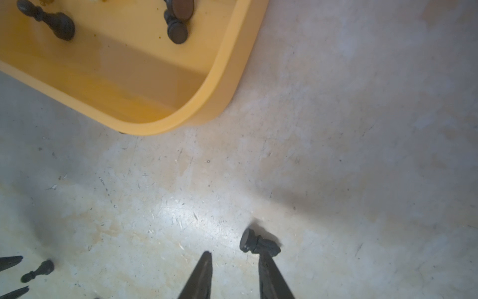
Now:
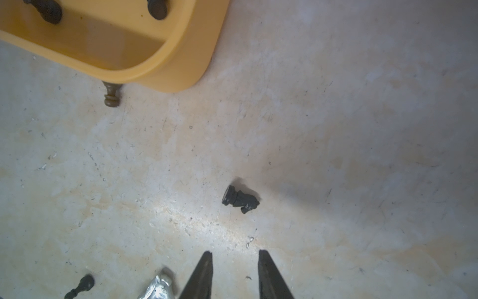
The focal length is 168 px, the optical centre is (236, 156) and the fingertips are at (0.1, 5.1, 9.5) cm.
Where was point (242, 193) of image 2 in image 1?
[262, 238]
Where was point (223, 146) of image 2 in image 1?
[243, 184]
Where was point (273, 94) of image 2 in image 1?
[303, 134]
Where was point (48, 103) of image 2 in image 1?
[59, 122]
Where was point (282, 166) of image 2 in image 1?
[308, 213]
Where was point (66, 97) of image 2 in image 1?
[78, 118]
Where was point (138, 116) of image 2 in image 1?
[152, 144]
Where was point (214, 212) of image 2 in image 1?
[229, 252]
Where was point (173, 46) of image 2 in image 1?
[204, 100]
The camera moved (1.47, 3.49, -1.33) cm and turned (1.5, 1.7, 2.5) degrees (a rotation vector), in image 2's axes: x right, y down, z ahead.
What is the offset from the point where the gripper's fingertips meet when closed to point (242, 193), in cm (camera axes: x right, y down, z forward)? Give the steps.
Match in image 1: (262, 238)
Lens distortion: small
Without the rotation = (262, 238) rotated by (-1.5, -1.7, -2.5) degrees = (261, 242)
Shift in y = 242 − 193 = 49 px
Pixels from centre = 242 − 156 = 86 px
Depth = (focal length × move down − pixels from centre × move ahead) ÷ shift = (168 × 3.49 − 86 × (-1.33)) ÷ 49 = (586.32 − (-114.38)) ÷ 49 = 700.7 ÷ 49 = 14.3 cm
Right of the camera ≈ 0.5 cm
Down from the camera ≈ 2.9 cm
From the fingertips = (right, down, depth) − fingertips = (0.5, 2.9, 14.3) − (0.1, 5.1, 9.5) = (0.4, -2.2, 4.8) cm
Would the fingertips close on that exact spot? no
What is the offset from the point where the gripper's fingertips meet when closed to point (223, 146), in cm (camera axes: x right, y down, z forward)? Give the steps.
Match in image 1: (243, 184)
Lens distortion: small
Without the rotation = (243, 184) rotated by (-1.5, -1.7, -2.5) degrees = (239, 188)
Shift in y = 188 − 146 = 42 px
Pixels from centre = 188 − 156 = 32 px
Depth = (focal length × move down − pixels from centre × move ahead) ÷ shift = (168 × 3.49 − 32 × (-1.33)) ÷ 42 = (586.32 − (-42.56)) ÷ 42 = 628.88 ÷ 42 = 15.0 cm
Right of the camera = (x − centre x) × depth ÷ focal length = (223 − 236) × 15.0 ÷ 168 = -1.2 cm
Down from the camera = (y − centre y) × depth ÷ focal length = (146 − 156) × 15.0 ÷ 168 = -0.9 cm
From the fingertips = (right, down, depth) − fingertips = (-1.2, -0.9, 15.0) − (0.1, 5.1, 9.5) = (-1.3, -6.0, 5.5) cm
Would the fingertips close on that exact spot? no
